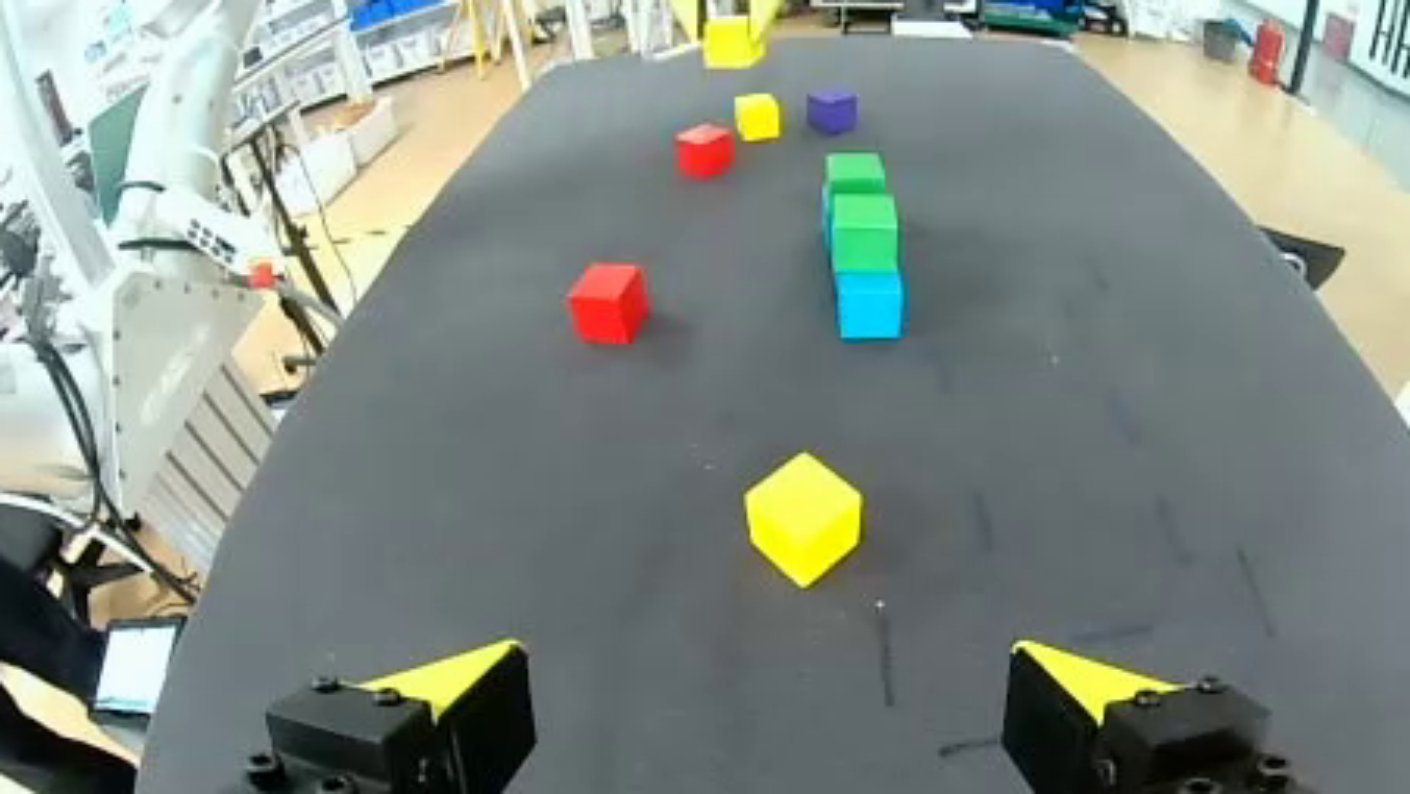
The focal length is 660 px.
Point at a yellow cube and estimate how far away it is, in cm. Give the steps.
Position in the image: (805, 514)
Edges: (766, 478), (843, 556)
Size in pixels = √((843 − 766)² + (556 − 478)²) = 110 px
Actual size ≈ 4.0 cm
Distance = focal length × actual size ÷ size in pixels = 660 × 4.0 ÷ 110 = 24.0 cm
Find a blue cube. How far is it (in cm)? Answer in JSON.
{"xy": [867, 295], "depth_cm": 31.5}
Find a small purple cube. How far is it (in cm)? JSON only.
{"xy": [830, 107], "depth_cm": 49.5}
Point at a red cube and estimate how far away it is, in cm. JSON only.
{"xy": [608, 301], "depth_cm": 32.0}
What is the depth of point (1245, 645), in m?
0.201
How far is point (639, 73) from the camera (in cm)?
67.6
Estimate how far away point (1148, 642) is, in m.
0.209
